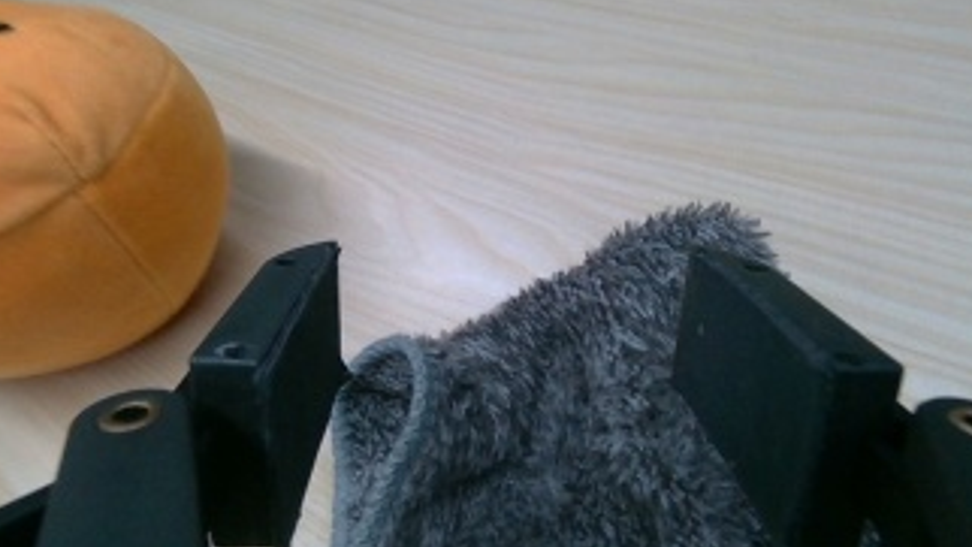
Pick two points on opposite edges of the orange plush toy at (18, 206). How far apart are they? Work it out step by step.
Real span ≈ 10.2 cm
Edges: (18, 1), (18, 376)
Apparent span = 376 - 1 = 375 px
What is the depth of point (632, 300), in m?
0.15
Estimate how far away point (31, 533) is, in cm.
6.1
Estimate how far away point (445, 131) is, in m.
0.27
